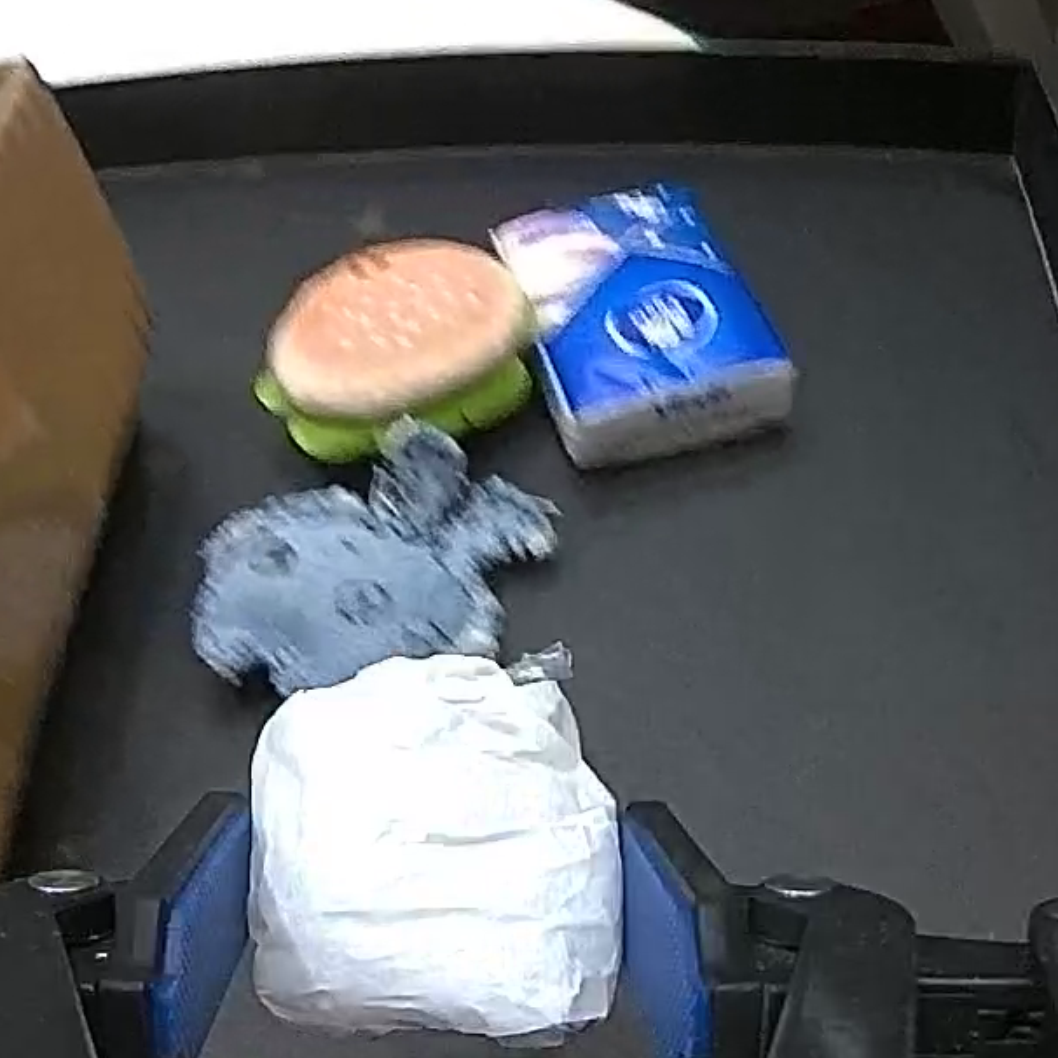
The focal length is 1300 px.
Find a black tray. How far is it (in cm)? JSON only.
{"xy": [840, 583], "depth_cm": 26.0}
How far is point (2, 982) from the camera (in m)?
0.08
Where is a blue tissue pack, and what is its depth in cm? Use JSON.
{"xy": [657, 337], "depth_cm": 28.4}
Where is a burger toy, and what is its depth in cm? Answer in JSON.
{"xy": [391, 337], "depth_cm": 28.3}
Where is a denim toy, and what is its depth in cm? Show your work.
Pixel: (350, 573)
Endpoints: (194, 591), (555, 519)
Apparent size = sqrt((555 - 194)^2 + (591 - 519)^2) = 368 px
Real size: about 7.6 cm
Distance from the camera = focal length * real size / apparent size = 1300 * 7.6 / 368 = 26.8 cm
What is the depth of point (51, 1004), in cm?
7.8
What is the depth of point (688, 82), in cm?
35.1
